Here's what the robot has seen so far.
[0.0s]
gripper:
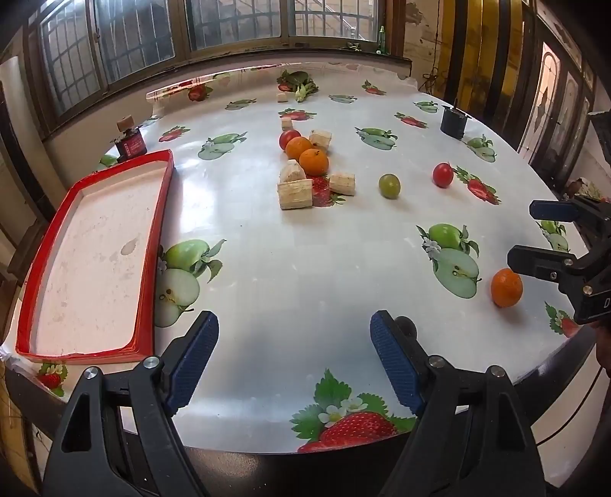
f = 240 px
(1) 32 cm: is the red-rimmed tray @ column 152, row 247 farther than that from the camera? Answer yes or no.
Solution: no
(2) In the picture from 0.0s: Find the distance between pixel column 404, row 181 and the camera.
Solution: 27.3 cm
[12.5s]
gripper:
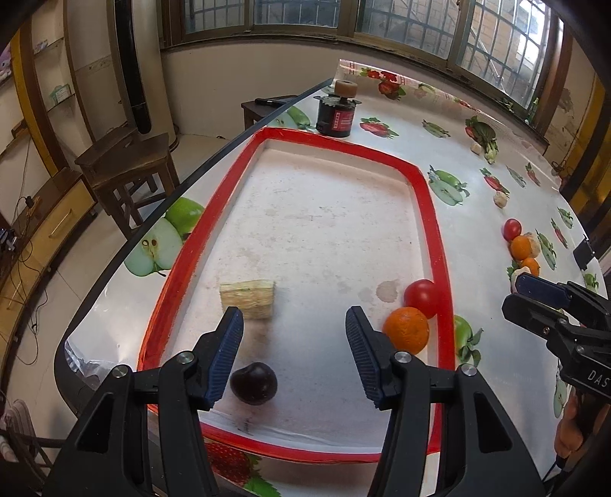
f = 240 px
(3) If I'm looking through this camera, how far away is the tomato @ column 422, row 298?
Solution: 15.6 cm
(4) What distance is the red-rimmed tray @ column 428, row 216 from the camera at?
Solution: 21.8 cm
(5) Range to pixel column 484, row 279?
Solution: 20.1 cm
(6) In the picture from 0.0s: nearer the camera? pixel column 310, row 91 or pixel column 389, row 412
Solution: pixel column 389, row 412
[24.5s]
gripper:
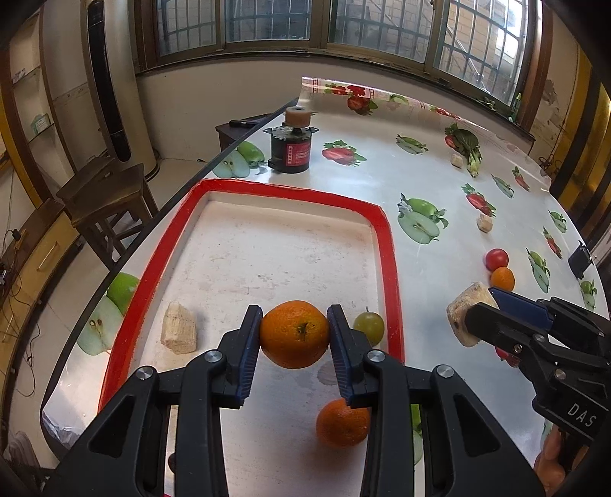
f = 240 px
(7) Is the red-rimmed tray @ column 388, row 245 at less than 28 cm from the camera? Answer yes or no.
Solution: yes
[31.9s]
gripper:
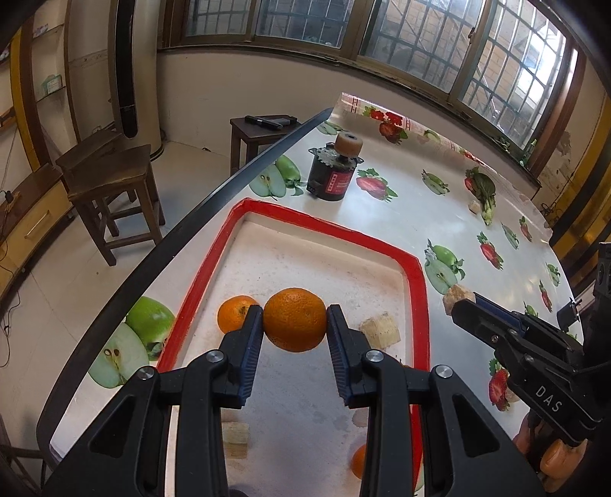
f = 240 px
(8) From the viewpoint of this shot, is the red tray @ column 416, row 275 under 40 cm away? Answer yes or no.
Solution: yes
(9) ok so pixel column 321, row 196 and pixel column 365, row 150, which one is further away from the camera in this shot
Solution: pixel column 365, row 150
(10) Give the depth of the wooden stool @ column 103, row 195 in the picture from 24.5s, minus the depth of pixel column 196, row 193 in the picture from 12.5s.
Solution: 52.9 cm
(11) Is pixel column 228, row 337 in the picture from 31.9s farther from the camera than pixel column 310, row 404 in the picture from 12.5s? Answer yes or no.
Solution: no
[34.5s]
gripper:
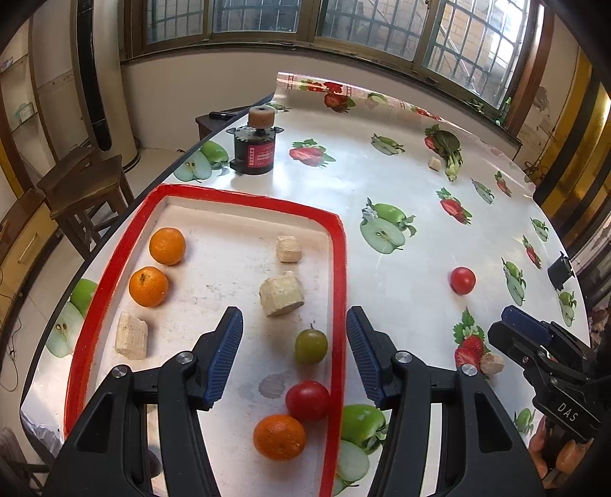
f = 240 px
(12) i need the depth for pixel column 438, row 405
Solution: 15.6 cm
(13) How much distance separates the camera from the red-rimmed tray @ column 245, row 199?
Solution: 23.4 cm
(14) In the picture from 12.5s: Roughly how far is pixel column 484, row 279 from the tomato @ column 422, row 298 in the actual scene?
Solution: 12.7 cm
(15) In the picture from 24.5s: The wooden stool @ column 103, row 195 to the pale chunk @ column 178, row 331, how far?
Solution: 99.5 cm
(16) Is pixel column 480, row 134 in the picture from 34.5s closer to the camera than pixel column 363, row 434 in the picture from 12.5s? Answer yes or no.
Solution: no
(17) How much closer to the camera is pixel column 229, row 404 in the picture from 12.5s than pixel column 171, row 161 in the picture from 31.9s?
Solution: 140.9 cm
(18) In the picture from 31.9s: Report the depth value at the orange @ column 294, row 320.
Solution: 11.0 cm
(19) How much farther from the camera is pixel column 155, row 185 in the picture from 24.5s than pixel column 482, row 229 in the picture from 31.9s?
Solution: 118.1 cm
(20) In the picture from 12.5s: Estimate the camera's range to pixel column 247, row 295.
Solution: 14.3 cm
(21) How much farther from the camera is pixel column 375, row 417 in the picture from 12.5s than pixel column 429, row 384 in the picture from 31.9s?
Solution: 6.2 cm
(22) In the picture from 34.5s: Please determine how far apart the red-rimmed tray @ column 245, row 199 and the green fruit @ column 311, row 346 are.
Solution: 15.5 cm
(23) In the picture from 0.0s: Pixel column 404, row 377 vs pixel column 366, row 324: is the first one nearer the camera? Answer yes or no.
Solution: yes
